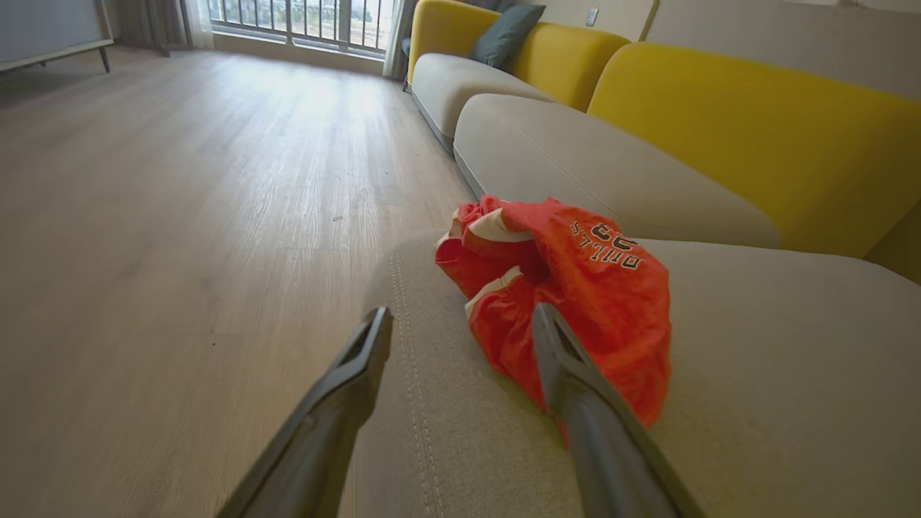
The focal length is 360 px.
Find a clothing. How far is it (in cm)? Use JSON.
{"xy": [576, 288], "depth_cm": 22.2}
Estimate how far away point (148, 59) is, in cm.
222.2
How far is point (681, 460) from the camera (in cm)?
21.9
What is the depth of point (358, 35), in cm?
329.9
